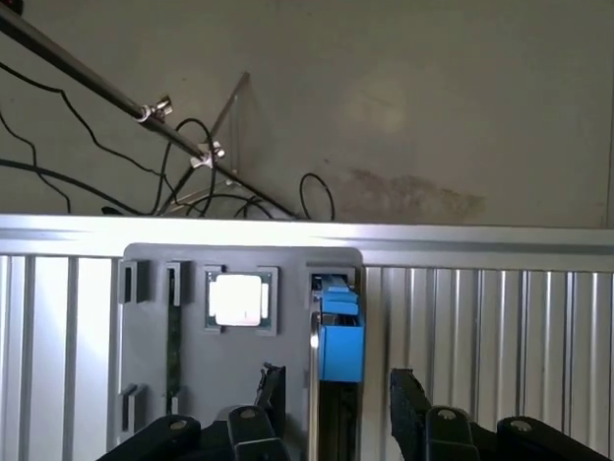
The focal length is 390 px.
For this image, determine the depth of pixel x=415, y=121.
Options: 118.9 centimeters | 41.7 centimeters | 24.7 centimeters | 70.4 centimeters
118.9 centimeters
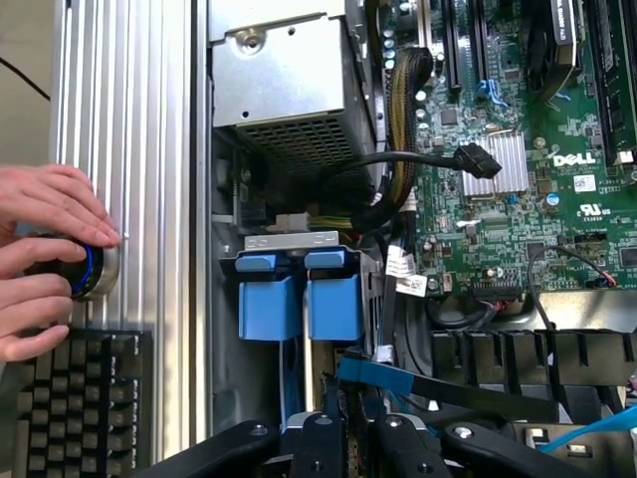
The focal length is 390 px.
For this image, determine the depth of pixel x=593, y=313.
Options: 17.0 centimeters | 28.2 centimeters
28.2 centimeters
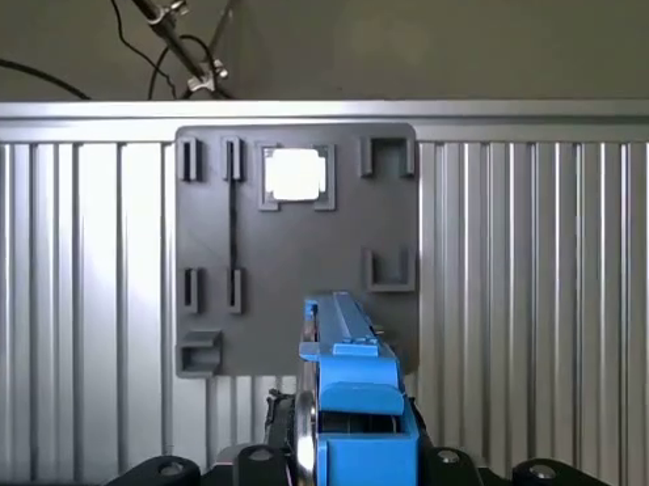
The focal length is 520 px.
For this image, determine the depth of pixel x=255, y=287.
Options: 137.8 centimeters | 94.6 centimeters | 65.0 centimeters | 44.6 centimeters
44.6 centimeters
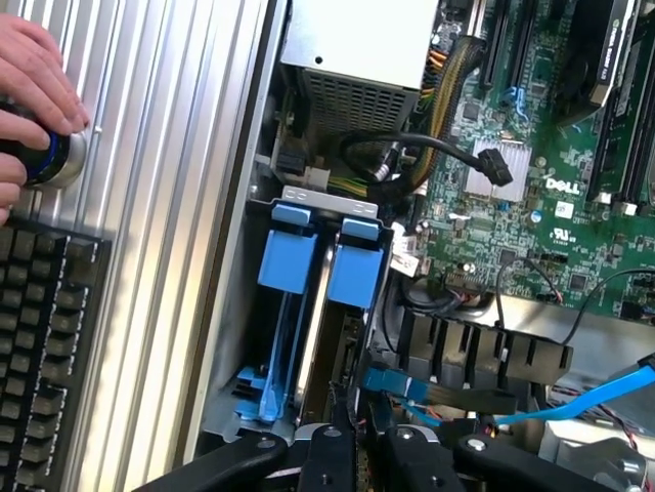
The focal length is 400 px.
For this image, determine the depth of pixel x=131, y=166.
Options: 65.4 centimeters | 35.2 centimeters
35.2 centimeters
